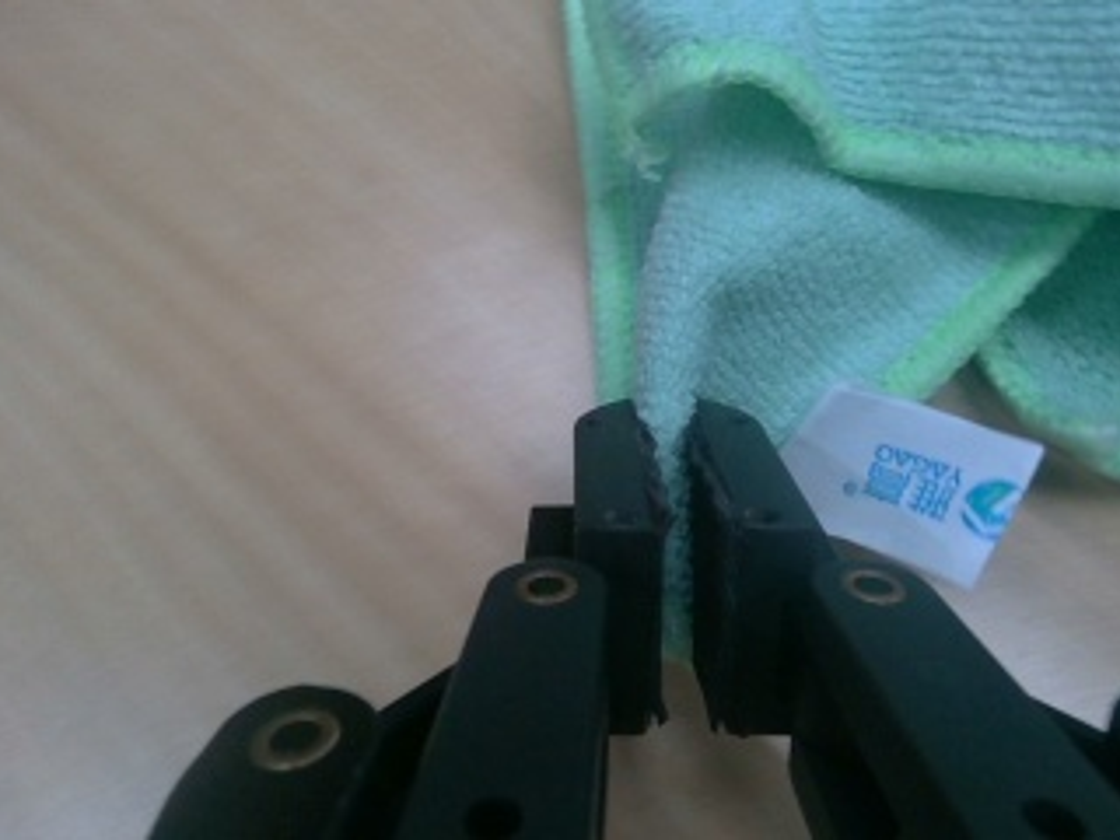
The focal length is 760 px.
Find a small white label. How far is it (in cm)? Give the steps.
Location: (911, 477)
Opposite edges: (874, 547), (929, 407)
Span in the image = √((929 - 874)² + (547 - 407)²) = 150 px
Physical span ≈ 1.8 cm
Distance = focal length × physical span / span in the image = 760 × 1.8 / 150 = 9.1 cm
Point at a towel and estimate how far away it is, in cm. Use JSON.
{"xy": [911, 183], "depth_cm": 9.6}
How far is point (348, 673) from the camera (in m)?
0.110
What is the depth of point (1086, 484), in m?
0.099
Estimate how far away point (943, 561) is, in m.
0.089
